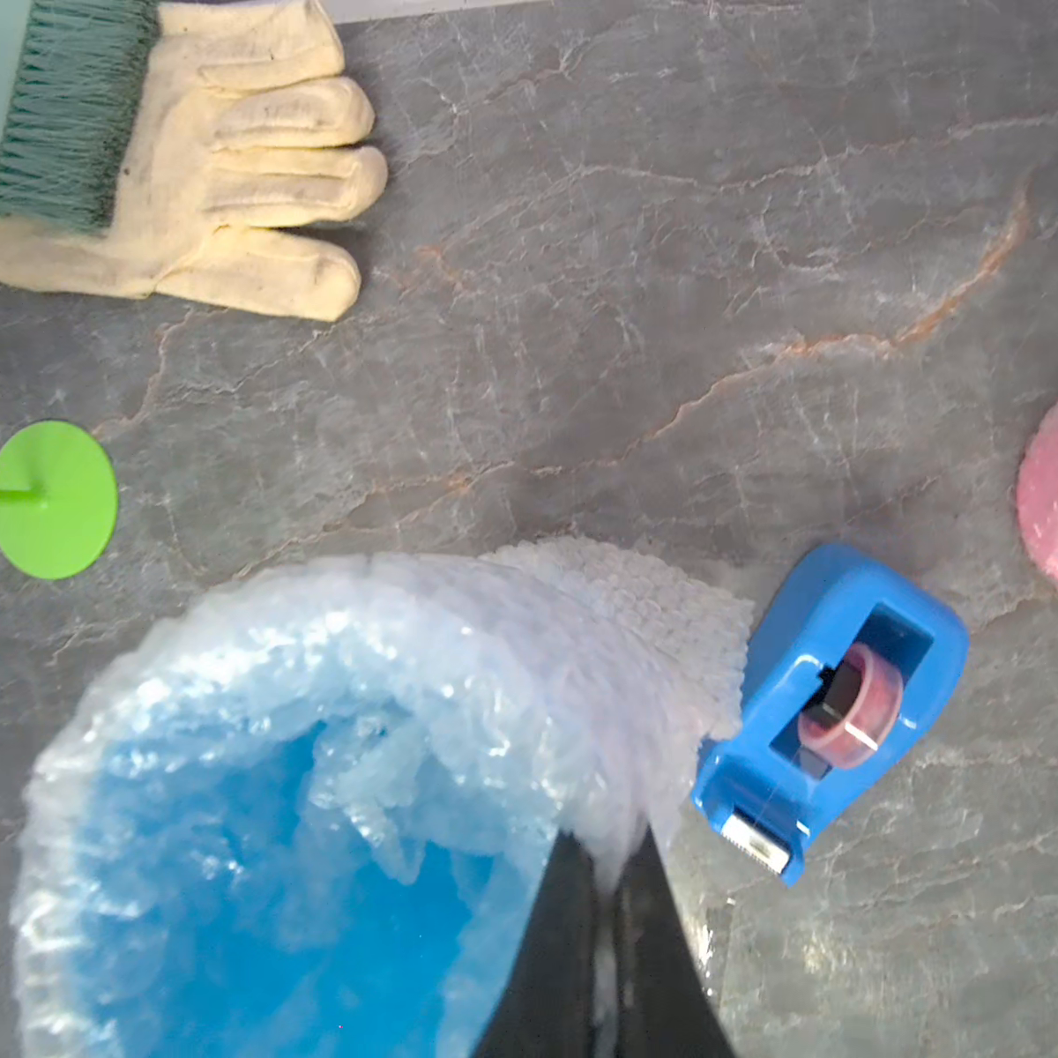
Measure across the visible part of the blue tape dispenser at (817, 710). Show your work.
Actual span ≈ 10.9 cm
Opposite edges: (728, 839), (908, 582)
Span in the image = √((908 - 728)² + (839 - 582)²) = 314 px
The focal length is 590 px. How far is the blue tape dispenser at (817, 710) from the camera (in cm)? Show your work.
Distance = focal length · actual span / span in the image = 590 · 10.9 / 314 = 20.5 cm
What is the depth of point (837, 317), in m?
0.258
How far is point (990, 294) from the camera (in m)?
0.251
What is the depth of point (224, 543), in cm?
29.1
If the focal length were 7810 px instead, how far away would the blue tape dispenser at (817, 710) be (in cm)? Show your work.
Distance = focal length · actual span / span in the image = 7810 · 10.9 / 314 = 271.1 cm
